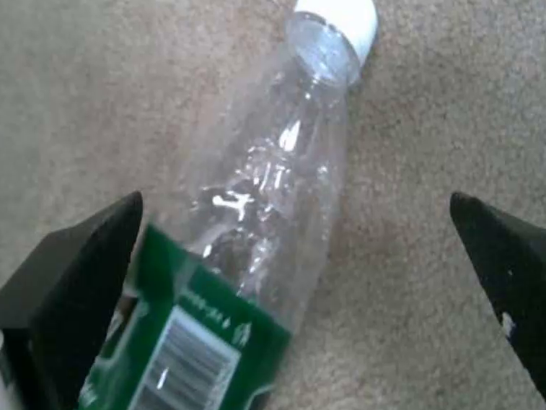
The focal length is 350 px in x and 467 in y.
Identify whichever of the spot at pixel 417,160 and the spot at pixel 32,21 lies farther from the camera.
The spot at pixel 32,21
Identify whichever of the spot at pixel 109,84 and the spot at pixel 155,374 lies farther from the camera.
The spot at pixel 109,84
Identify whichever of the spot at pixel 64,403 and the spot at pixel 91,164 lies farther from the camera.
The spot at pixel 91,164
